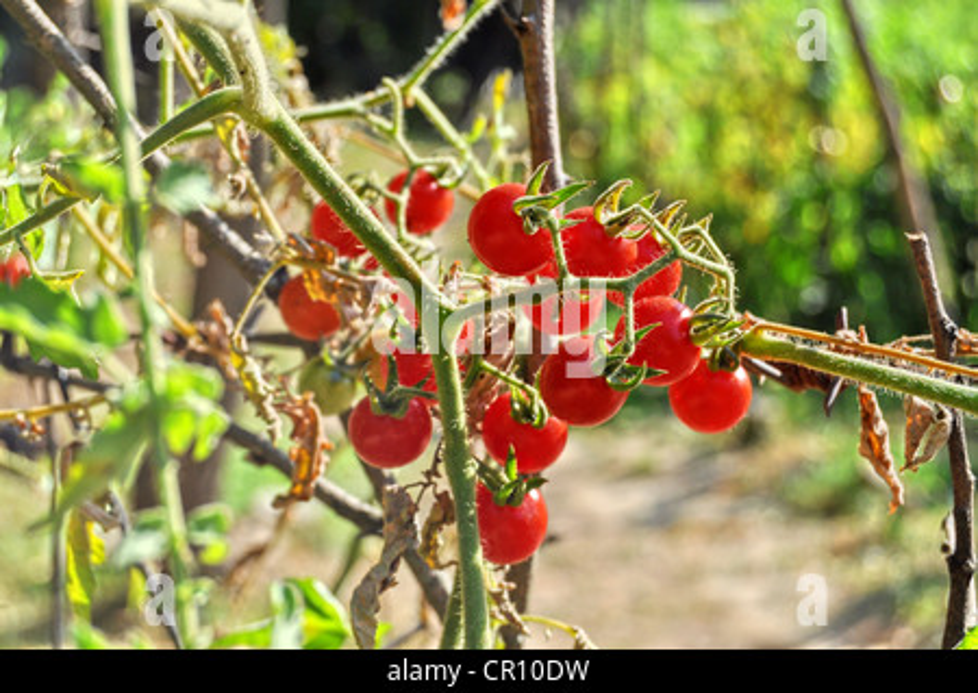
The green unripe tomato located at (329, 385) vs the red tomato located at (663, 339): is the first one farther from the camera? (yes/no)
Answer: yes
Checking: how far is the ripe red tomato located at (507, 233) from my camera right now?
Answer: 463 millimetres
Now find how far the red tomato located at (663, 339) is from the green stem located at (461, 496).
Answer: 73 millimetres
How far is the green unripe tomato located at (329, 385) away from the ripe red tomato located at (507, 233)?
Answer: 138 millimetres
Give me the range from the camera to the cluster of cherry tomatoes.
Answer: 467 millimetres
Does the spot at (498, 216) fall at a range of less than 300 millimetres from the camera? (yes/no)
Answer: no
In three-dimensional space, how far apart are the cluster of cherry tomatoes located at (555, 374) and the withered leaf located at (385, 563)?
Answer: 68 millimetres
Which has more distance from the camera: the spot at (696, 396) or the green stem located at (461, 496)?
Answer: the spot at (696, 396)
